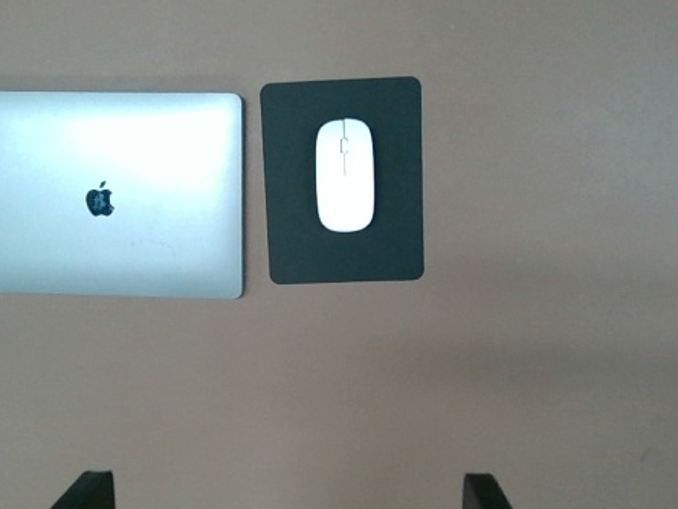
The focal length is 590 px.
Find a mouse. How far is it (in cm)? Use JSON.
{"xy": [345, 152], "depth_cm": 60.4}
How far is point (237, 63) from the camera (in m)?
0.602
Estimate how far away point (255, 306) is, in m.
0.643
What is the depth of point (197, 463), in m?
0.674
